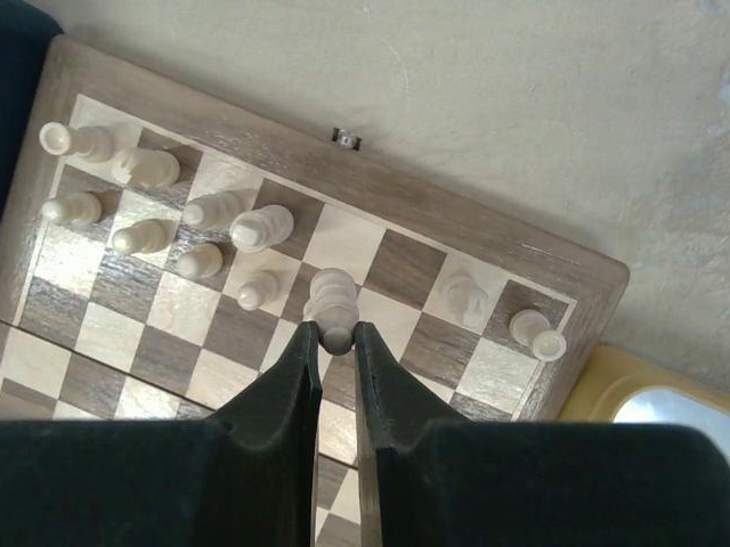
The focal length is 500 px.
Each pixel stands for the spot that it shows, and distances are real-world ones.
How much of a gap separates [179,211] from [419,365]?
0.446 feet

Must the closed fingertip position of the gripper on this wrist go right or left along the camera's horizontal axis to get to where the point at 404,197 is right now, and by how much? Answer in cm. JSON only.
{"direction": "right", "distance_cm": 2.6}

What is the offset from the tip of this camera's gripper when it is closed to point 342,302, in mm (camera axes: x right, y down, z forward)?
(1, -8, 8)

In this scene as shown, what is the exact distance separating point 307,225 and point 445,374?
3.84 inches

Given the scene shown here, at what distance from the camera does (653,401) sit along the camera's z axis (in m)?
0.210

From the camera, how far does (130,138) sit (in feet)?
0.740

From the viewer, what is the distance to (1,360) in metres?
0.246

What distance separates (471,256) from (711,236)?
0.125 meters

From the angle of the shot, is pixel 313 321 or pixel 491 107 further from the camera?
pixel 491 107

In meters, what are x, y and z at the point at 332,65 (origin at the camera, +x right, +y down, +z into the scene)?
(-0.016, -0.102, 0.242)

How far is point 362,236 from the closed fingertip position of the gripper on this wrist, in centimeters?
8.9

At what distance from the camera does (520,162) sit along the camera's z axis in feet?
0.813

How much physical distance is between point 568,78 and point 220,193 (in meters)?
0.173

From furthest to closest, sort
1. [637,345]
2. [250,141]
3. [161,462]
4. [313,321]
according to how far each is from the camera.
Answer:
[637,345] → [250,141] → [313,321] → [161,462]

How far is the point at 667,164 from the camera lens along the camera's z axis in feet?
0.809

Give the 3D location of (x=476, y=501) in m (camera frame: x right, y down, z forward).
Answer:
(0.007, 0.015, 0.032)

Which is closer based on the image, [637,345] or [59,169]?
[59,169]

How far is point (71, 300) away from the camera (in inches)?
9.42

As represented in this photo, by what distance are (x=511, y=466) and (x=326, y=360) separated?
213 millimetres

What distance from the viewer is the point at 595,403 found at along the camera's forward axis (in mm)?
222

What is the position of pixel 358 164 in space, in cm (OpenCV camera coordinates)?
(-0.3, -4.9, 22.6)

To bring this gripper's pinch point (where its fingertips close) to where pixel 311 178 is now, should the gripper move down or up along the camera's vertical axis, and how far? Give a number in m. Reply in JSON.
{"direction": "up", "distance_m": 0.061}

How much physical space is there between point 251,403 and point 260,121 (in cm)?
16.9

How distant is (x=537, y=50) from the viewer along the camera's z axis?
0.239 metres

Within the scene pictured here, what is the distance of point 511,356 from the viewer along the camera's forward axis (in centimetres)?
23.9

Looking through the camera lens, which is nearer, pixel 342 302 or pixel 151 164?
pixel 342 302

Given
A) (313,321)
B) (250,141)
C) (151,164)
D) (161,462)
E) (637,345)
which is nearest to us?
(161,462)
